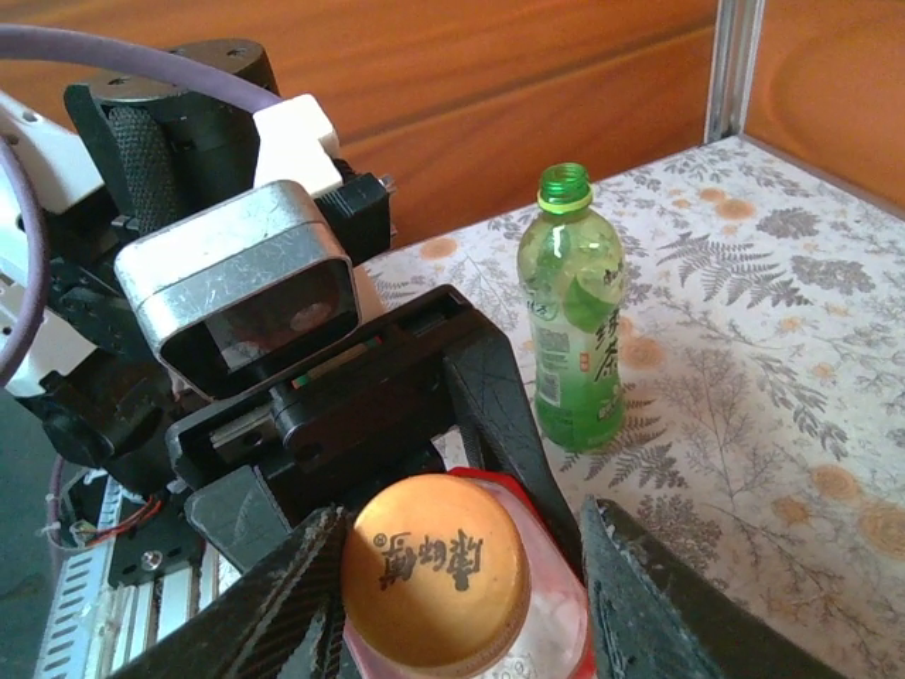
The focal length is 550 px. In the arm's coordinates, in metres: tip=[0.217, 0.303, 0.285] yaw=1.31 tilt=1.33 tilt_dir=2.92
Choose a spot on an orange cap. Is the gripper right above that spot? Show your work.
Orange cap: pixel (436, 573)
Where the gripper would land: (466, 529)
Error right in the image ≈ -0.003 m
Error up in the image ≈ -0.012 m
Image right, in the arm's axes = (cos(yaw), sin(yaw)) = (cos(1.31), sin(1.31)) = (0.258, 0.966)
Image up, in the arm's axes = (-sin(yaw), cos(yaw)) = (-0.966, 0.258)
Move = error right · image right + error up · image up = -0.003 · (0.258, 0.966) + (-0.012) · (-0.966, 0.258) = (0.011, -0.006) m
Target = tip + move = (0.217, 0.303) + (0.011, -0.006) = (0.228, 0.297) m
Length of the move = √(0.011² + (-0.006)²) = 0.013 m
Lined up (within 0.02 m)? 0.013 < 0.02, so yes
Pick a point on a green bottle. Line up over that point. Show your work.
Green bottle: pixel (570, 304)
Where the gripper would land: (466, 529)
Error right in the image ≈ 0.046 m
Error up in the image ≈ 0.212 m
Image right, in the arm's axes = (cos(yaw), sin(yaw)) = (cos(1.31), sin(1.31)) = (0.258, 0.966)
Image up, in the arm's axes = (-sin(yaw), cos(yaw)) = (-0.966, 0.258)
Move = error right · image right + error up · image up = 0.046 · (0.258, 0.966) + 0.212 · (-0.966, 0.258) = (-0.193, 0.099) m
Target = tip + move = (0.217, 0.303) + (-0.193, 0.099) = (0.024, 0.402) m
Length of the move = √((-0.193)² + 0.099²) = 0.217 m
Lined up already (within 0.02 m)? 0.217 ≥ 0.02, so no
